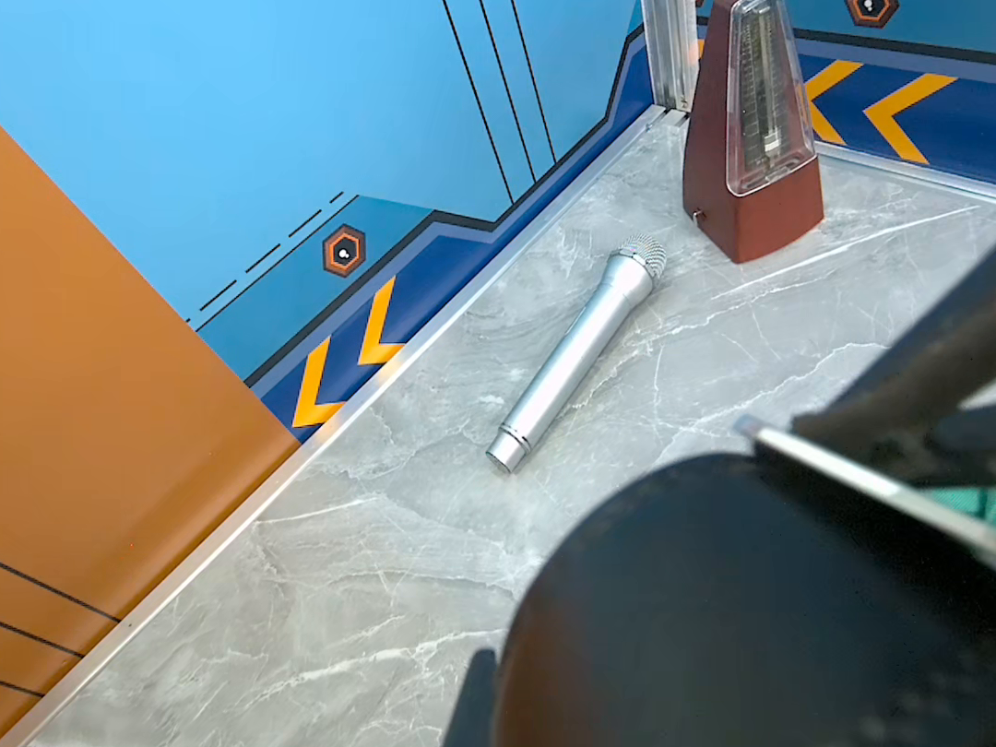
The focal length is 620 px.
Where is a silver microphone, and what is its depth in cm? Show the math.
Position in the image: (635, 264)
Edges: (503, 469), (652, 239)
Apparent span = √((652 - 503)² + (469 - 239)²) = 274 px
True span ≈ 23.3 cm
Distance from the camera = focal length · true span / apparent span = 620 · 23.3 / 274 = 52.7 cm
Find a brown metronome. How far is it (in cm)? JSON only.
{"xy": [752, 187], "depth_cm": 52.7}
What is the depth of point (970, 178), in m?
0.617
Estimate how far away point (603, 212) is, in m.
0.664
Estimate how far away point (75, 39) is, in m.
0.377
